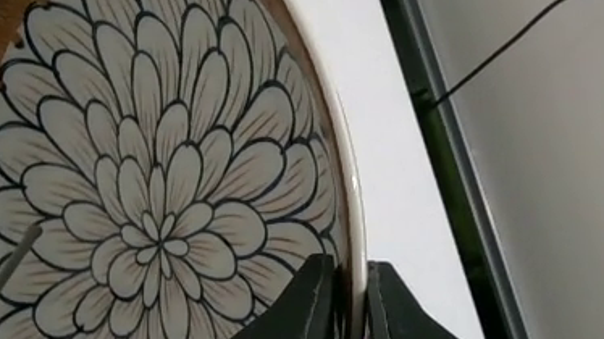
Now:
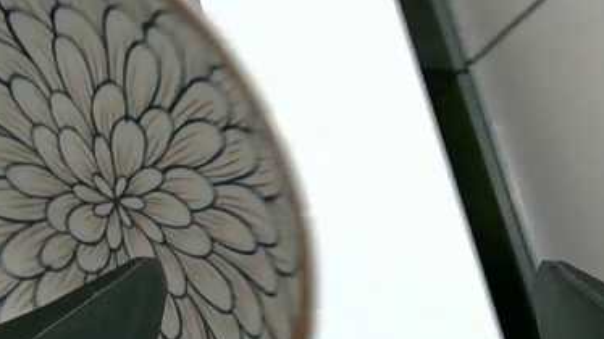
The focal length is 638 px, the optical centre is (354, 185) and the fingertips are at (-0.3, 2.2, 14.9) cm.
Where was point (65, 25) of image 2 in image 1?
[146, 37]
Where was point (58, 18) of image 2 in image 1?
[141, 29]
